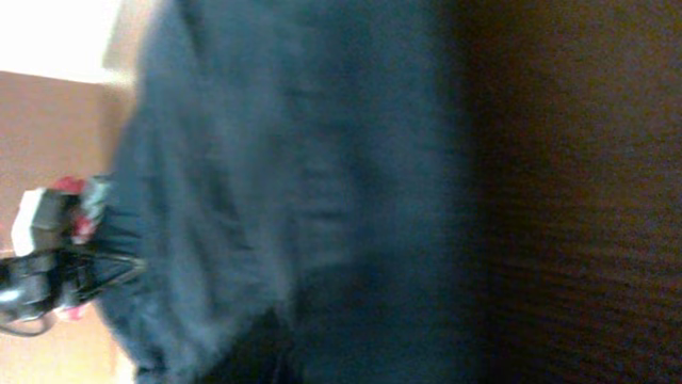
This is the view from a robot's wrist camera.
What's the distance between the spot at (61, 52) and the spot at (25, 68), in centimetres? Reply in plain English. -> About 13.0 cm apart.
distance from the spot at (69, 31) to the spot at (25, 81), in centimetres? Reply in plain English. -> Around 22.3 cm, point to point.
Distance of the spot at (62, 131) from the lens, in centimetres? Reply in plain English. -> I'd say 80.6 cm.
I need to know which is nearer the camera, the spot at (61, 52) or the spot at (20, 278). Reply in plain English. -> The nearer one is the spot at (20, 278).
Looking at this photo, what's the depth of the spot at (25, 68), in centimetres? Reply in plain English. -> Estimated at 78.3 cm.
Estimate the camera's range to the spot at (69, 31). Use centimetres. Reply in plain English. -> The spot at (69, 31) sits about 68.0 cm away.
What's the camera depth reading for the spot at (25, 81), in centimetres? Reply in plain English. -> I'd say 78.6 cm.
Camera distance of the spot at (25, 82), in centimetres? Reply in plain English. -> It's about 78.6 cm away.
